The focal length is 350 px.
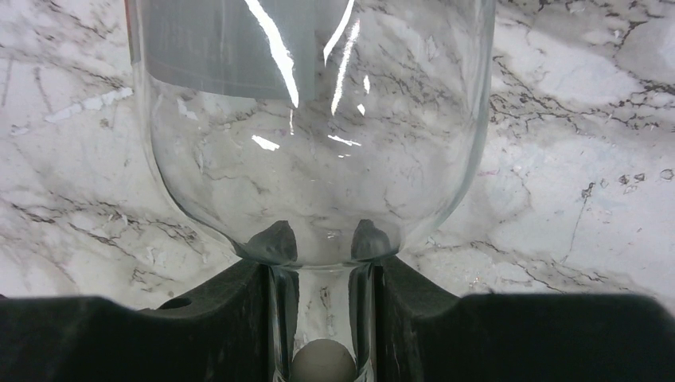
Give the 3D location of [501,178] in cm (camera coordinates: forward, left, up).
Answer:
(17.7, -8.3, 0.7)

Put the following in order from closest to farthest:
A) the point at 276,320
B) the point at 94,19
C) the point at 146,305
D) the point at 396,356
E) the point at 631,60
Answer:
the point at 396,356 → the point at 276,320 → the point at 631,60 → the point at 94,19 → the point at 146,305

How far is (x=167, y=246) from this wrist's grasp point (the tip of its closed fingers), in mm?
117

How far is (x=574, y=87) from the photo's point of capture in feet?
0.54

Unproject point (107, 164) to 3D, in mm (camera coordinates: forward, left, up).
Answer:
(204, 138, 17)

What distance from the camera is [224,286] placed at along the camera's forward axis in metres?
0.09

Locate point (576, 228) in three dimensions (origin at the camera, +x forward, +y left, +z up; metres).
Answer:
(0.177, -0.123, -0.018)

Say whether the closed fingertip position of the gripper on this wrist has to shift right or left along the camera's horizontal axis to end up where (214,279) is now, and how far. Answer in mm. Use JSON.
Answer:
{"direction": "left", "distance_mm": 28}

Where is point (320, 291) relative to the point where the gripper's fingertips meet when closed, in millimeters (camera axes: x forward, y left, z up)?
(50, 6, -38)

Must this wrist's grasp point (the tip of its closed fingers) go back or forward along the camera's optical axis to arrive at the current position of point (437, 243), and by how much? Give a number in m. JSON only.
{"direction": "forward", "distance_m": 0.038}

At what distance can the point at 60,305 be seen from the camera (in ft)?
0.11

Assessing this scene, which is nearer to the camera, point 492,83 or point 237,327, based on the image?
point 237,327

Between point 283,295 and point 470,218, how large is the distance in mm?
109

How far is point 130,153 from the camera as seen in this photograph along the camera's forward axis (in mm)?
201

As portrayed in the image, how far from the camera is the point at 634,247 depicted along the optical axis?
0.17 m

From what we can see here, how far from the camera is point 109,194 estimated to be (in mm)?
207

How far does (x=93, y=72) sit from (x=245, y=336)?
19.4 centimetres

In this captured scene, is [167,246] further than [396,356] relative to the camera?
Yes

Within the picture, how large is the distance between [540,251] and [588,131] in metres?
0.06

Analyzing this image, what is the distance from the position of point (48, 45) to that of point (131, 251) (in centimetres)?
12.7

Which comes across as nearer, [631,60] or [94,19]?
[631,60]

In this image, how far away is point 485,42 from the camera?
0.534 feet

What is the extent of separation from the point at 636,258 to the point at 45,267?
1.144ft

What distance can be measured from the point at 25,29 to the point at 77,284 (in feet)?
0.51

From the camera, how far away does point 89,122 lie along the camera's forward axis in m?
0.20

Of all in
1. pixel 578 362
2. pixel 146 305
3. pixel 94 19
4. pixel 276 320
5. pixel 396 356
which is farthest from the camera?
pixel 146 305

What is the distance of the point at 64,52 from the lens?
19.4cm
